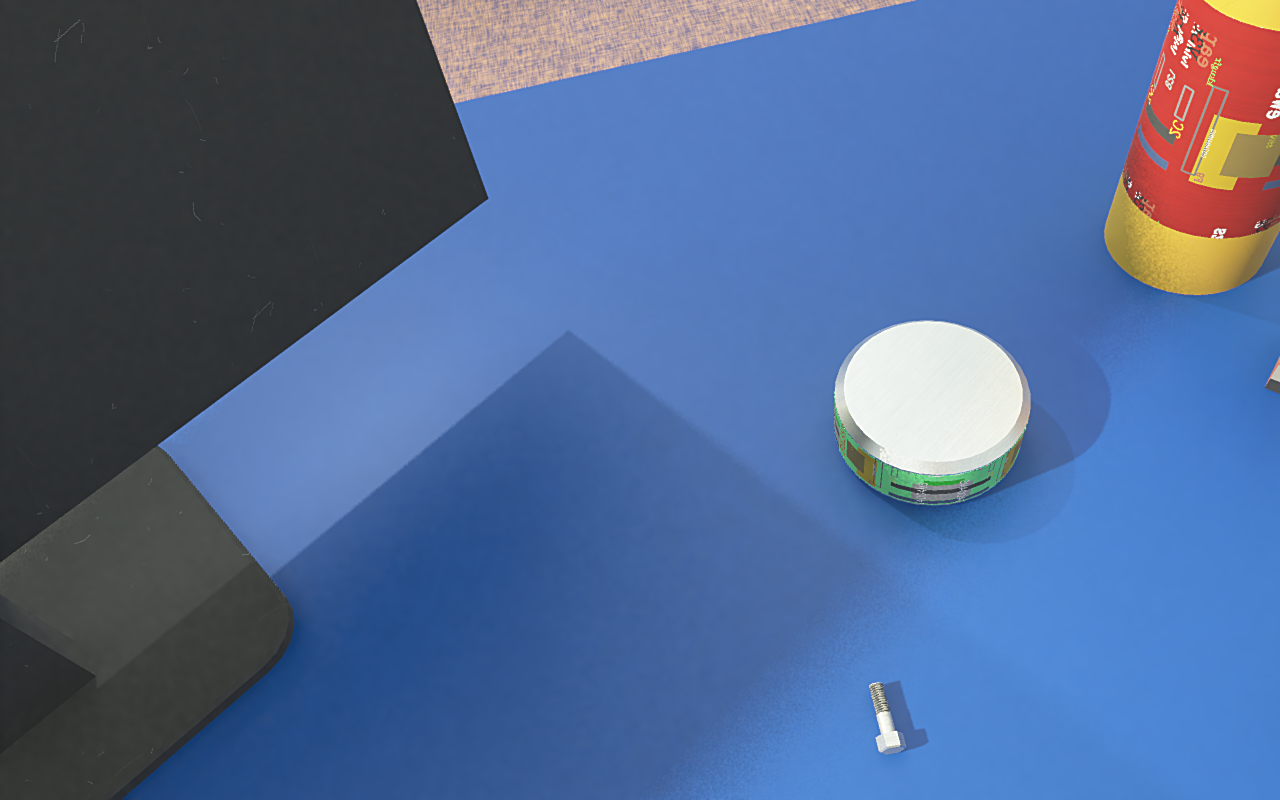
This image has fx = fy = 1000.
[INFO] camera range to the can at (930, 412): 17 inches
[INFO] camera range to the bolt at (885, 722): 15 inches
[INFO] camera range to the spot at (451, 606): 18 inches
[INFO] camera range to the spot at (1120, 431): 18 inches
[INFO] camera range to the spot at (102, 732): 17 inches
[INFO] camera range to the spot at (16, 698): 17 inches
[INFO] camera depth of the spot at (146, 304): 16 inches
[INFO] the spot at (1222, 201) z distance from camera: 18 inches
